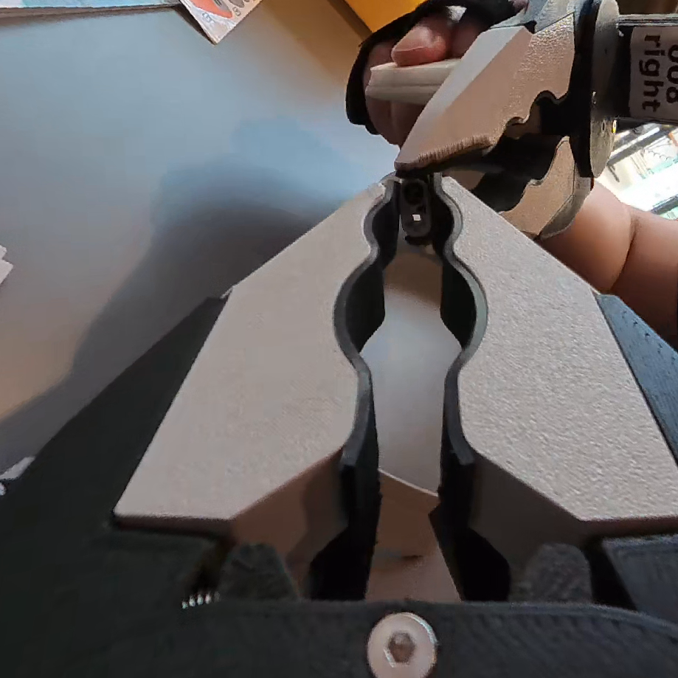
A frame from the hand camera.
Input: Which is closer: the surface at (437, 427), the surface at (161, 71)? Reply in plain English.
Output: the surface at (161, 71)
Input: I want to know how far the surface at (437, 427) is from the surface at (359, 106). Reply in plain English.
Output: Approximately 0.156 meters.
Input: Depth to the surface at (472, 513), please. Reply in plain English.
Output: It's 0.077 meters away.
